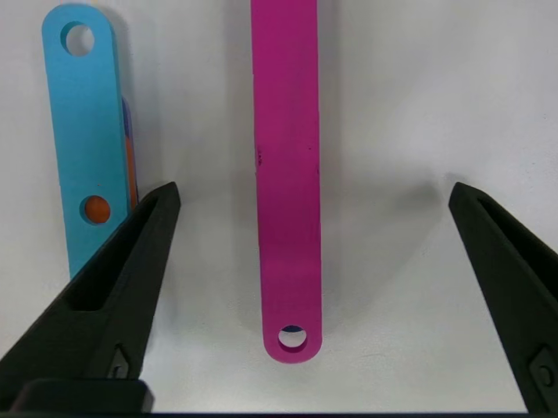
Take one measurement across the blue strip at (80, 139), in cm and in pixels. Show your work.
True size ≈ 2.1 cm
Edge pixels: (54, 143), (125, 134)
Size in the image = √((125 − 54)² + (143 − 134)²) = 72 px
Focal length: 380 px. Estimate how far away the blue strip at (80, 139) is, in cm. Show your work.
Depth = focal length × true size ÷ size in the image = 380 × 2.1 ÷ 72 = 11.1 cm
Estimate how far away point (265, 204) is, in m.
0.12
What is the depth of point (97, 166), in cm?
11.5
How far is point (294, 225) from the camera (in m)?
0.12
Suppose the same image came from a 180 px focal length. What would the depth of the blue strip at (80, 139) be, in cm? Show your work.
Depth = focal length × true size ÷ size in the image = 180 × 2.1 ÷ 72 = 5.2 cm
